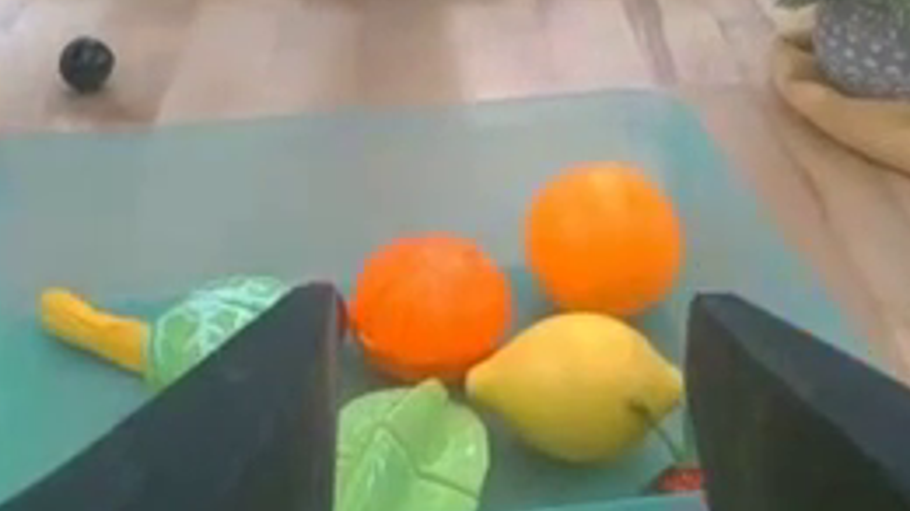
- Test: the lemon width greater than 0.02 m?
- yes
- What depth does the camera see the lemon at?
- roughly 0.326 m
